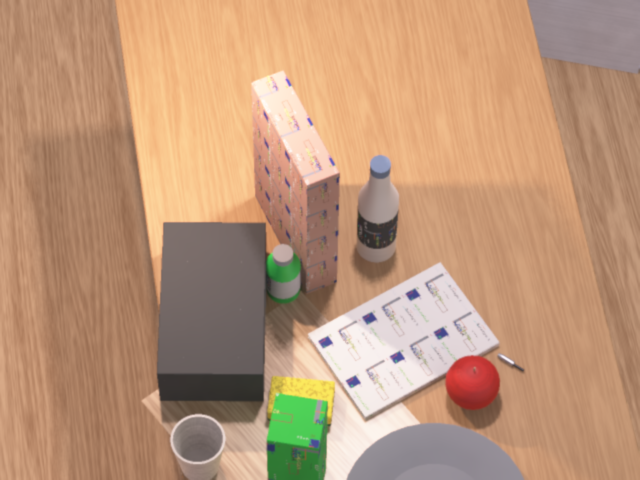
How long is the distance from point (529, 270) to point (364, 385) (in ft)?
1.050

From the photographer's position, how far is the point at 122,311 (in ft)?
13.857

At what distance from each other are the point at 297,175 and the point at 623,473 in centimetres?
63.7

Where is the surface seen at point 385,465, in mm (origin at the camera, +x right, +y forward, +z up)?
(94, 3398, -322)

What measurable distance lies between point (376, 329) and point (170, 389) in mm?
321

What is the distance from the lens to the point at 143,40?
12.407 feet

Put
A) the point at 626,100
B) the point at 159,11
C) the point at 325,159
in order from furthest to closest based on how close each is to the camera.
the point at 626,100 → the point at 159,11 → the point at 325,159

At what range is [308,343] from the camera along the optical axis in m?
3.509

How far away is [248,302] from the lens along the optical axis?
3.444 meters

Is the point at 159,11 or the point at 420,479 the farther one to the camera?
the point at 159,11

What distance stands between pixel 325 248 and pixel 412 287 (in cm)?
16.7

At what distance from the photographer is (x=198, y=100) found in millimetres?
3725

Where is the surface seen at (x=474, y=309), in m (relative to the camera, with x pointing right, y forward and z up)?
(0.229, 3.528, -0.103)

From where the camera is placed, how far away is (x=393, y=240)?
11.641 feet

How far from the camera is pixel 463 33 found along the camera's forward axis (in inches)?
149.32

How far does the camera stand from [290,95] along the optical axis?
11.015ft

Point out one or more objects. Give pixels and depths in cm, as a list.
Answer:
- cup (198,446): 341.2 cm
- box (212,312): 343.5 cm

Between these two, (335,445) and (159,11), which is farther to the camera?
(159,11)
